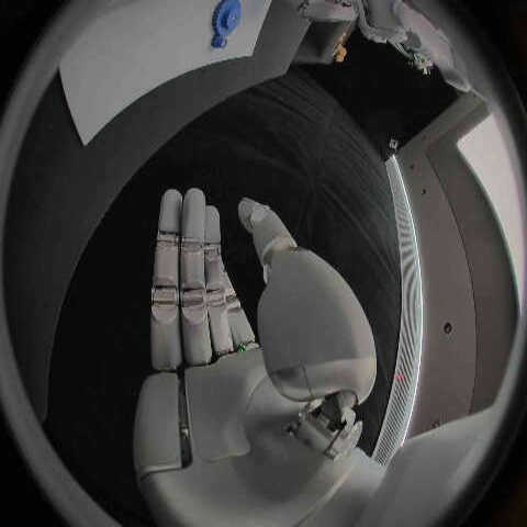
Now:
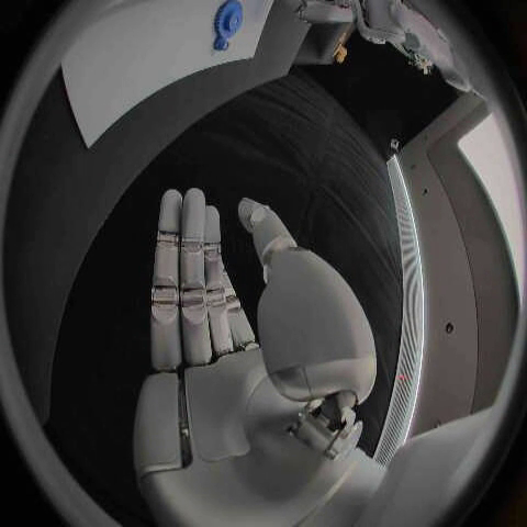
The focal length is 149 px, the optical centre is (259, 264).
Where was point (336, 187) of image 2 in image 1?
[335, 187]
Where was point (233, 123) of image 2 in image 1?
[232, 122]
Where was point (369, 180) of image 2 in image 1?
[368, 180]
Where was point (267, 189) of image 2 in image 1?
[266, 189]
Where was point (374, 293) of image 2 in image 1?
[374, 294]
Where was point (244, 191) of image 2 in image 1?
[243, 191]
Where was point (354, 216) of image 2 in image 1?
[353, 217]
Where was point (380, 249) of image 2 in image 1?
[379, 250]
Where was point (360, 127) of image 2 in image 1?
[360, 128]
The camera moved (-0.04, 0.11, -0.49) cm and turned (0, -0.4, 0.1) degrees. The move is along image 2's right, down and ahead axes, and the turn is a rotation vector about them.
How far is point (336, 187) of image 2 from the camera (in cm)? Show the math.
Same point in image 1: (335, 187)
Lens distortion: too large to triangulate
Depth ≈ 99.4 cm
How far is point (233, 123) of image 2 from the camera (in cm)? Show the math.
Same point in image 1: (232, 122)
Lens distortion: too large to triangulate
Depth ≈ 76.7 cm
